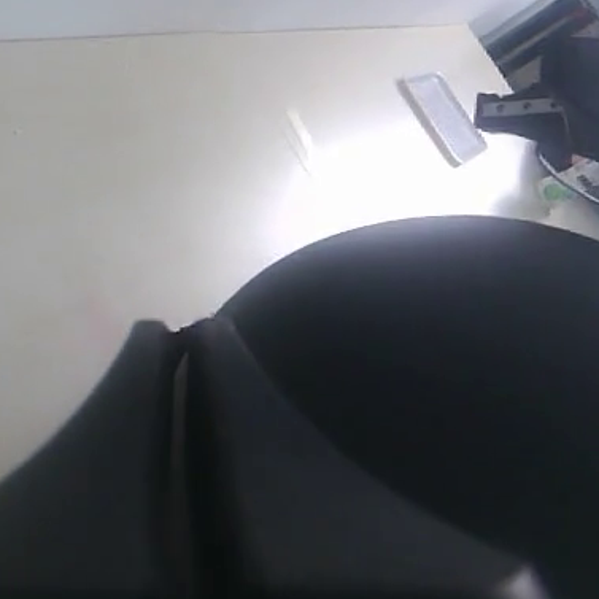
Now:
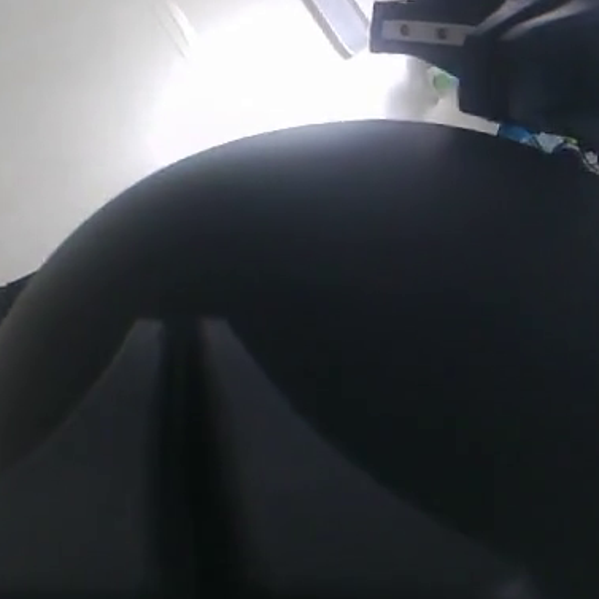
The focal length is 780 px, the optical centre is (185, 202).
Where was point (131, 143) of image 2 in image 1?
[252, 235]
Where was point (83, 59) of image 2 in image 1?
[213, 158]
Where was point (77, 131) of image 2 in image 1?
[206, 221]
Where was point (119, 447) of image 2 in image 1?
on the gripper
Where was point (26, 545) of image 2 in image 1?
on the gripper
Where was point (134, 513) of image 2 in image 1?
on the gripper
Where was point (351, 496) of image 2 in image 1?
on the gripper
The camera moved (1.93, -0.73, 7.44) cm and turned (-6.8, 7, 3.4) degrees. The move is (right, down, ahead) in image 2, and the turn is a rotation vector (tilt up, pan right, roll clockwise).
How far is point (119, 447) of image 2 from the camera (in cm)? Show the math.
Match in image 1: it moves with the camera, so can't triangulate
Depth ≈ 7.8 cm
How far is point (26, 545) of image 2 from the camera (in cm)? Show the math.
Match in image 1: it moves with the camera, so can't triangulate
Depth ≈ 5.8 cm
